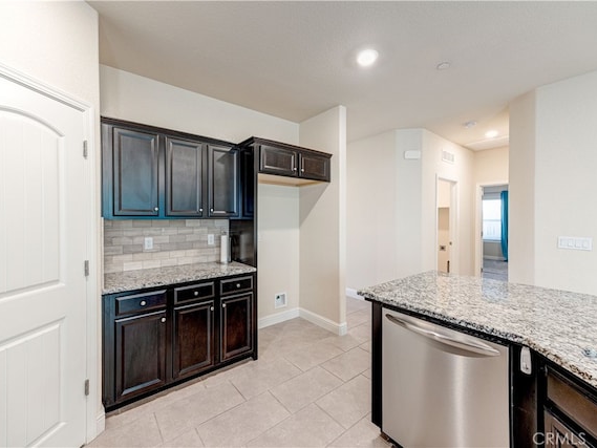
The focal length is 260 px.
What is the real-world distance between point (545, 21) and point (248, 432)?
140 inches

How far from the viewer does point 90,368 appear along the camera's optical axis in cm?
163

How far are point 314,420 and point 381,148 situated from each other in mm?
3984

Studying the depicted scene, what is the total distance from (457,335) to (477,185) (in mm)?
5362

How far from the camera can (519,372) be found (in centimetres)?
114

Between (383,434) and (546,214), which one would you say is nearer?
(383,434)

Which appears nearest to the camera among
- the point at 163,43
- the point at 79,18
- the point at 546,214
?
the point at 79,18

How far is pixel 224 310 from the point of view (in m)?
2.39

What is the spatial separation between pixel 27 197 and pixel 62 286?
54cm

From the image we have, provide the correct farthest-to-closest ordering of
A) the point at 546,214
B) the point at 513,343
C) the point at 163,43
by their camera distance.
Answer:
1. the point at 546,214
2. the point at 163,43
3. the point at 513,343

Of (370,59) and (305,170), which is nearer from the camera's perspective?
(370,59)

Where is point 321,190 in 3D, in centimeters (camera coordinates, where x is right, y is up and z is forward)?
(30, 45, 348)

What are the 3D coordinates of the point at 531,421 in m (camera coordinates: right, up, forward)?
(0.98, -0.83, 1.12)

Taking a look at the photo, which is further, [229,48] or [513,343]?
[229,48]

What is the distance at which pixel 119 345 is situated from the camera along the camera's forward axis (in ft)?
6.07

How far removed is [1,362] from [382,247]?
4.36 meters

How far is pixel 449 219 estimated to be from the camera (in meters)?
5.19

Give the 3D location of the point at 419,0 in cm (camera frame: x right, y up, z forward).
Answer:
(77, 144, 168)

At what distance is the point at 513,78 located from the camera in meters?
2.67

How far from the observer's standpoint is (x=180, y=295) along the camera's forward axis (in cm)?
213

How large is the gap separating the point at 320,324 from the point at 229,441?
1969mm

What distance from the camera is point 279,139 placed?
3634mm

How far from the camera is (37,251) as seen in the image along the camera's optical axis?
137 cm
